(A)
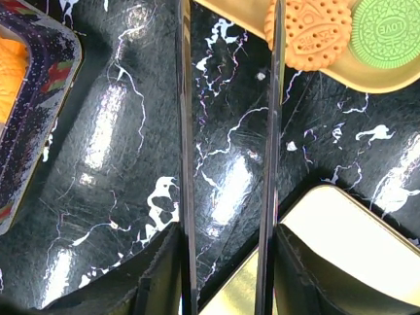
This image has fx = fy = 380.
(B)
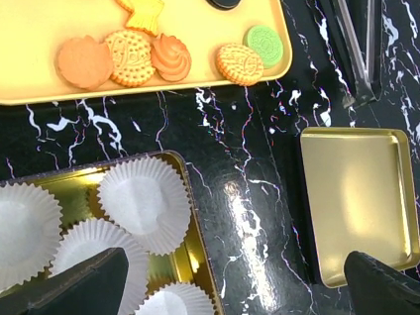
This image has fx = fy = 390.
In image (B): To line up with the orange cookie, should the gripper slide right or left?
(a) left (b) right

a

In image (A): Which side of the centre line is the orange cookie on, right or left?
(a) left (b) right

b

